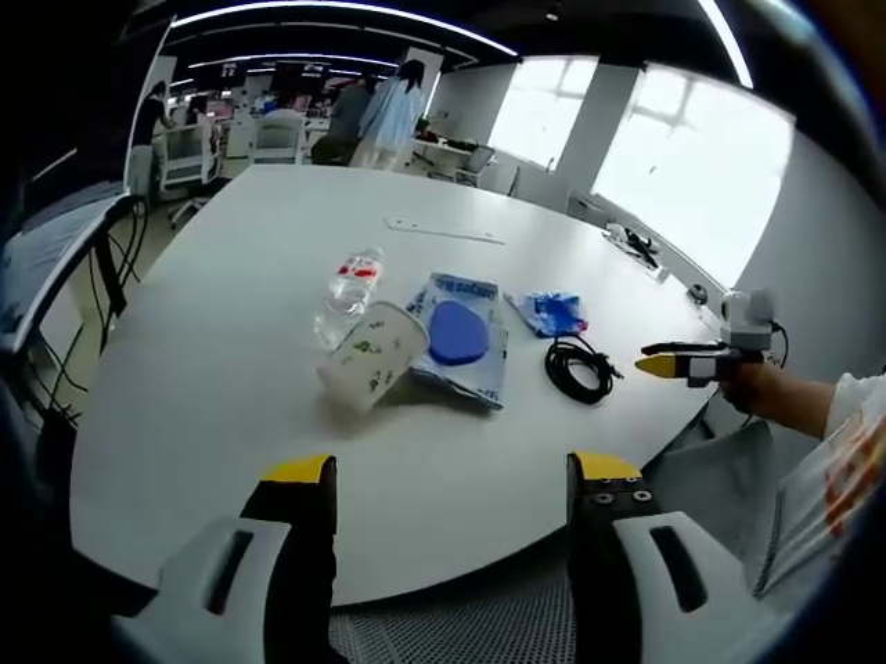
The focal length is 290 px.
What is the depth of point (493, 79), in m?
3.868
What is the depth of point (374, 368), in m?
0.217
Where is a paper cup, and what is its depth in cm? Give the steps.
Location: (380, 349)
Edges: (348, 336), (398, 378)
Size in pixels = sqrt((398 - 348)**2 + (378 - 336)**2) = 65 px
Physical size ~ 5.3 cm
Distance from the camera = focal length * physical size / size in pixels = 290 * 5.3 / 65 = 23.6 cm
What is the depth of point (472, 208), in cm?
87.9
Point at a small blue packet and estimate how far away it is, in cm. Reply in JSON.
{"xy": [555, 314], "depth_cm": 47.2}
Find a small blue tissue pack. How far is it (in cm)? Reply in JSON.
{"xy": [460, 311], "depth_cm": 38.6}
